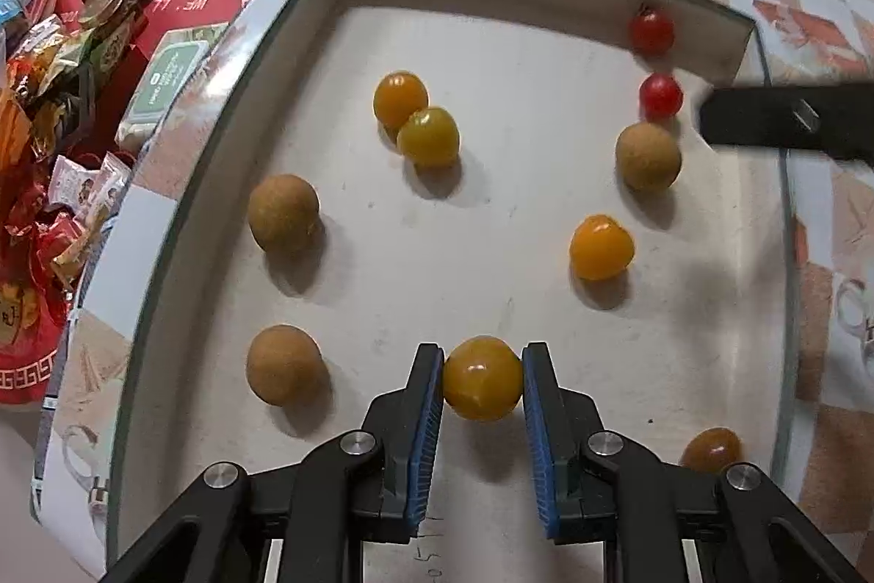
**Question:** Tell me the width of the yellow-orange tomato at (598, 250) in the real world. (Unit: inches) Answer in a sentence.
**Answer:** For the yellow-orange tomato at (598, 250), the width is 0.9 inches.

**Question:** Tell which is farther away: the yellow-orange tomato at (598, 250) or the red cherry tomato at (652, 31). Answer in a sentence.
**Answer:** In terms of distance to the camera, between the yellow-orange tomato at (598, 250) and the red cherry tomato at (652, 31) the larger belongs to the red cherry tomato.

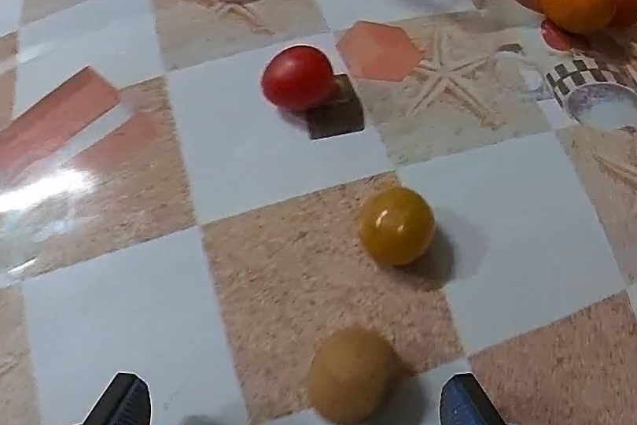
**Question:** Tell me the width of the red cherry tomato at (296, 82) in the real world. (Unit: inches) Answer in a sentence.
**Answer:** For the red cherry tomato at (296, 82), the width is 0.9 inches.

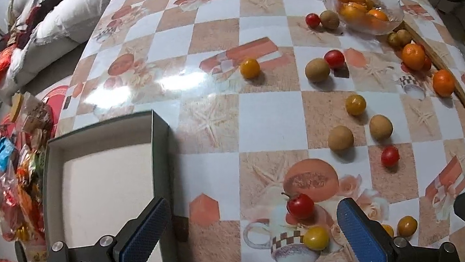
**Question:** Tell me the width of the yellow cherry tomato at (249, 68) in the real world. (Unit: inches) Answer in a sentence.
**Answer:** For the yellow cherry tomato at (249, 68), the width is 0.8 inches.

